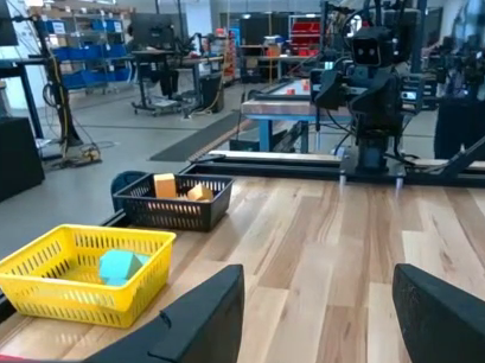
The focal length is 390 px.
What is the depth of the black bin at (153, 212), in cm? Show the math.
Real size: about 17.0 cm
Opposite edges: (114, 200), (228, 204)
Size in the image = sqrt((228 - 114)^2 + (204 - 200)^2) = 114 px
Distance from the camera = focal length * real size / size in the image = 390 * 17.0 / 114 = 58.2 cm
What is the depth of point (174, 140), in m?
4.127
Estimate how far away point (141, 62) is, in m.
4.678
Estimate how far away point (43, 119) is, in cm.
406.2
